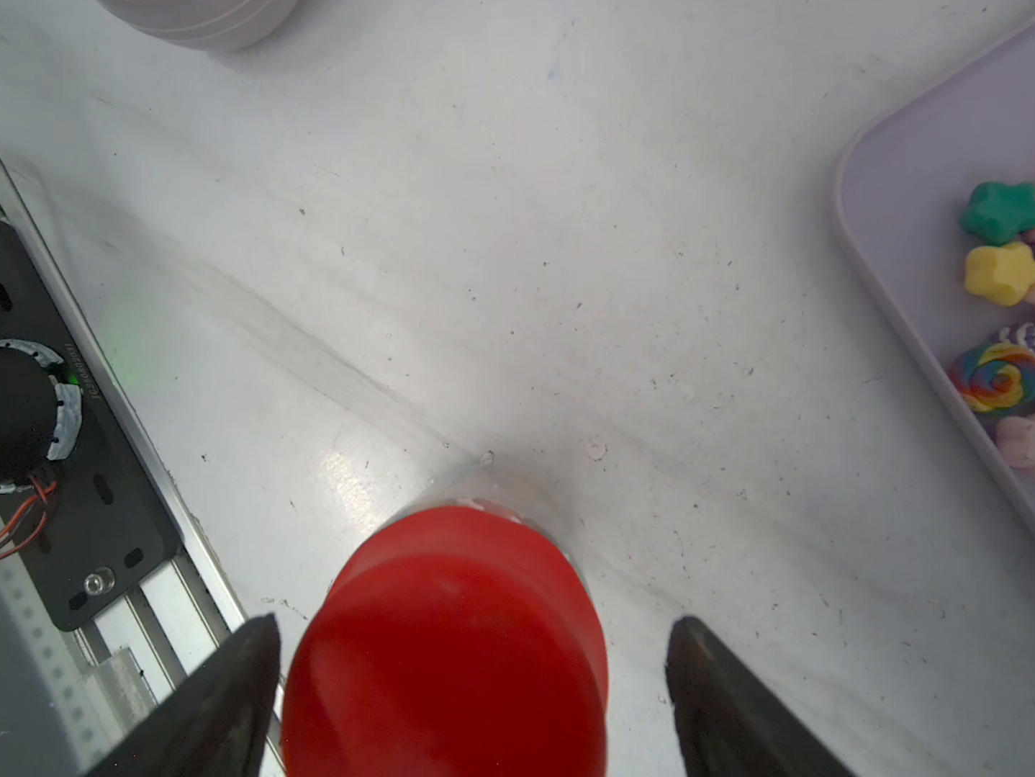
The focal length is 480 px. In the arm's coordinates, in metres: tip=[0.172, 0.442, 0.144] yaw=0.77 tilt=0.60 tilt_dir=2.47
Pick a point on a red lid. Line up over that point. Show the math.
Red lid: pixel (445, 690)
Spot straight below the gripper: (474, 643)
Error right in the picture ≈ -0.005 m
Error up in the picture ≈ -0.005 m
Picture right, in the arm's axes = (cos(yaw), sin(yaw)) = (cos(0.77), sin(0.77)) = (0.718, 0.696)
Picture up, in the arm's axes = (-sin(yaw), cos(yaw)) = (-0.696, 0.718)
Move = error right * picture right + error up * picture up = -0.005 * (0.718, 0.696) + (-0.005) * (-0.696, 0.718) = (0.000, -0.007) m
New position = tip + move = (0.172, 0.442) + (0.000, -0.007) = (0.172, 0.435) m
Distance to move = sqrt(0.000^2 + (-0.007)^2) = 0.007 m
Lined up before moving (within 0.02 m)? 0.007 < 0.02, so yes
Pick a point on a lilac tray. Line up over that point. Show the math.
Lilac tray: pixel (1002, 120)
Spot straight below the gripper: (474, 643)
Error right in the picture ≈ 0.212 m
Error up in the picture ≈ 0.161 m
Picture right, in the arm's axes = (cos(yaw), sin(yaw)) = (cos(0.77), sin(0.77)) = (0.718, 0.696)
Picture up, in the arm's axes = (-sin(yaw), cos(yaw)) = (-0.696, 0.718)
Move = error right * picture right + error up * picture up = 0.212 * (0.718, 0.696) + 0.161 * (-0.696, 0.718) = (0.040, 0.263) m
New position = tip + move = (0.172, 0.442) + (0.040, 0.263) = (0.212, 0.705) m
Distance to move = sqrt(0.040^2 + 0.263^2) = 0.266 m
Lined up before moving (within 0.02 m)? 0.266 >= 0.02, so no
